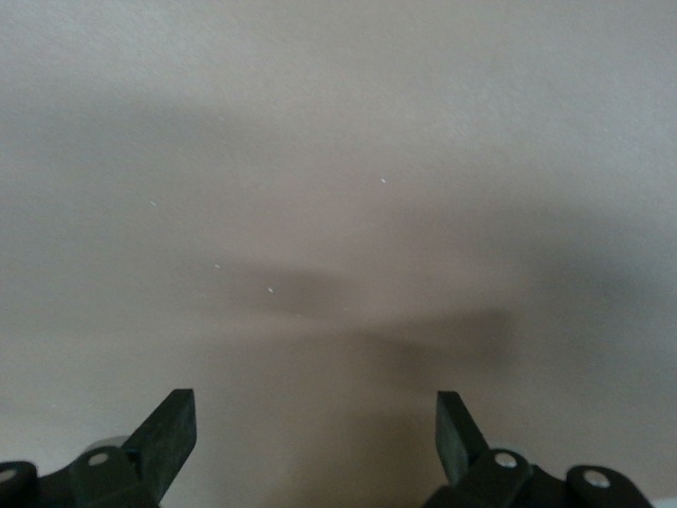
camera-to-point [629, 301] distance (m):
0.257
depth reading for point [425, 94] (m):
0.220
measured depth of point [109, 487] (m):
0.091
greater camera distance (point [172, 357], point [194, 57]):
point [172, 357]
distance from camera to point [497, 367] (m):
0.271
sensor-to-point [355, 222] distance (m):
0.241
